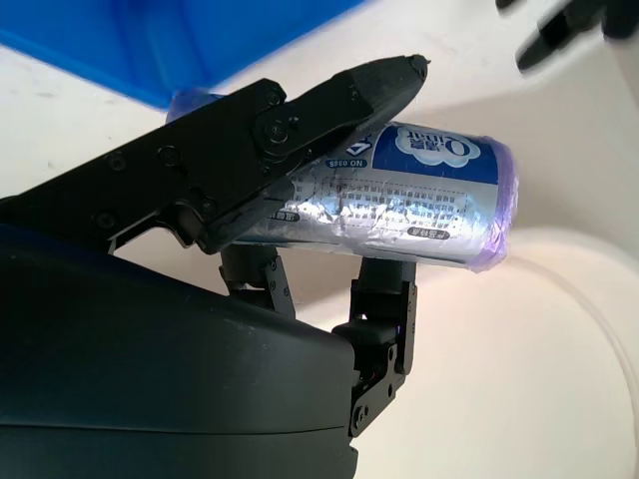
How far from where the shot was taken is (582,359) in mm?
812

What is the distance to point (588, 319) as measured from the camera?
0.814 meters

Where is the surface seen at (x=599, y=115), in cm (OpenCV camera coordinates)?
(58.4, -26.9, 83.4)

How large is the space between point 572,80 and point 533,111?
5.18 inches

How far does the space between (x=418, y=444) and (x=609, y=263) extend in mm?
489

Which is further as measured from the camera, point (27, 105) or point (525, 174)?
point (525, 174)

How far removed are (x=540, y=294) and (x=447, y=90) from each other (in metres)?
0.447

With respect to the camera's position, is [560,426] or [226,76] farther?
[560,426]

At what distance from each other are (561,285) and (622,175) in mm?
315

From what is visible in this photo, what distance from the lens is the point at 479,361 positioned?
2.397ft

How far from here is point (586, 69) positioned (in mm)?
820

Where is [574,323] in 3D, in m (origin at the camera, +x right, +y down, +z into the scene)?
(0.506, 0.171, 0.797)

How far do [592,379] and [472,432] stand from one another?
1.024ft

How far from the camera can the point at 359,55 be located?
1.299ft

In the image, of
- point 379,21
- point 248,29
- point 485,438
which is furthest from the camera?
point 485,438

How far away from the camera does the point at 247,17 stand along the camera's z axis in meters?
0.232

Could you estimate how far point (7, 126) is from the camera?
302 millimetres

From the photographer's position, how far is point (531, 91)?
0.758m

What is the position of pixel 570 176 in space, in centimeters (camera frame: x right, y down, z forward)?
(50.4, -13.4, 80.8)

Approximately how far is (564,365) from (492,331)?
0.671 ft

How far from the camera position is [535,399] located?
0.778 m

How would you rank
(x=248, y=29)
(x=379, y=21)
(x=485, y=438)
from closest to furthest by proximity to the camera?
(x=248, y=29)
(x=379, y=21)
(x=485, y=438)

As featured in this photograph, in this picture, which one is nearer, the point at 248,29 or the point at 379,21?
the point at 248,29
